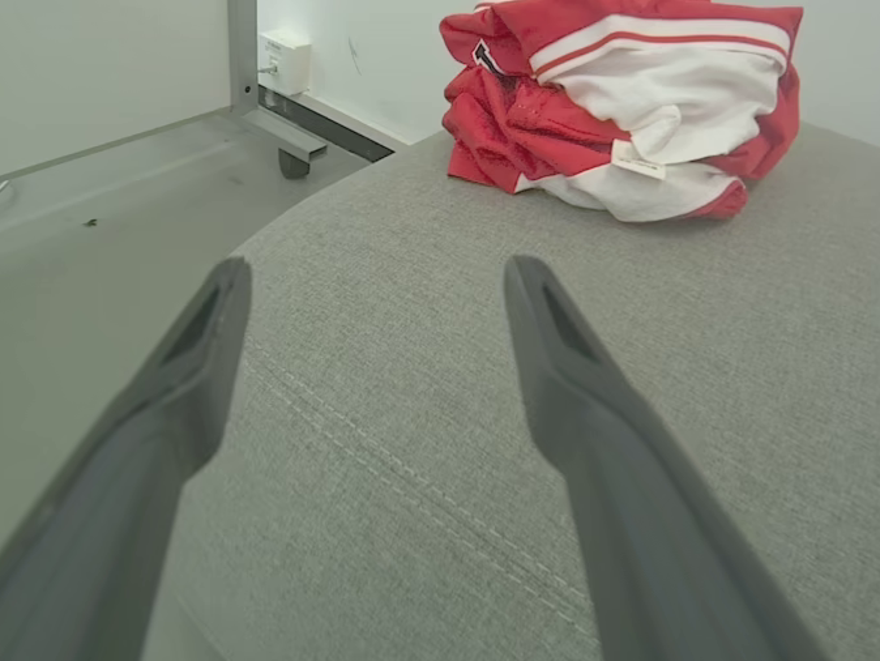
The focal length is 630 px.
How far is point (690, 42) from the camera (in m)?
0.31
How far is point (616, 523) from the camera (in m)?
0.07
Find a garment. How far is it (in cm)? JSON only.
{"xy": [631, 90], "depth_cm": 30.4}
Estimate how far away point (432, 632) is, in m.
0.21
